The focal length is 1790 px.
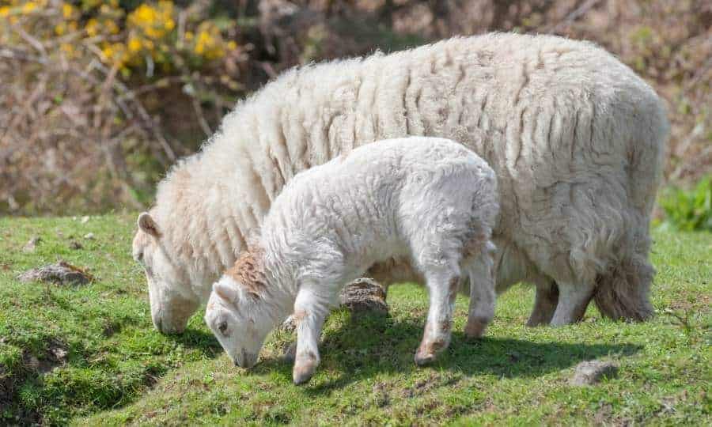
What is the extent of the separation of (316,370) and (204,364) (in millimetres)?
1313

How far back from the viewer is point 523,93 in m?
11.5

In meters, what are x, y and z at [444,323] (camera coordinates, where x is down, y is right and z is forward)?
(0.60, 0.48, 9.81)

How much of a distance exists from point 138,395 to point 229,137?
237 centimetres

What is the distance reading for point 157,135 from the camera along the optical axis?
26.6 metres

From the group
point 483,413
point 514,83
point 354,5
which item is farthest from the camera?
point 354,5

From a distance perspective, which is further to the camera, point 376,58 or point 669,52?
point 669,52

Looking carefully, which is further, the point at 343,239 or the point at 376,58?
the point at 376,58

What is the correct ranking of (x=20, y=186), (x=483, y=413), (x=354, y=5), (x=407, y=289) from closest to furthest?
(x=483, y=413)
(x=407, y=289)
(x=20, y=186)
(x=354, y=5)

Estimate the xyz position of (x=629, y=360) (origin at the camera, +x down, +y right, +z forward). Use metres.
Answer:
(0.78, 1.45, 9.52)

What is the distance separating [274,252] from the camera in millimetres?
10484

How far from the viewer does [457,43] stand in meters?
12.4

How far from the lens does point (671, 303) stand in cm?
1316

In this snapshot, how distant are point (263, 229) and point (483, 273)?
1357 millimetres

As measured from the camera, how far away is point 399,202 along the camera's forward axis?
32.8ft

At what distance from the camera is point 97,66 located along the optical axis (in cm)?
2570

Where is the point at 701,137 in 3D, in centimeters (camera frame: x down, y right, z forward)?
(-109, 494, 2567)

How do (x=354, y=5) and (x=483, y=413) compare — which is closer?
(x=483, y=413)

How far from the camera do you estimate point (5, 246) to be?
15430 millimetres

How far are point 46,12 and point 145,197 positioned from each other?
11.1ft

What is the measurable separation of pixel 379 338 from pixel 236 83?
18.3 m

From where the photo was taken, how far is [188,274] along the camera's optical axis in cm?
1241

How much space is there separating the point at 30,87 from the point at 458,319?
1443 centimetres
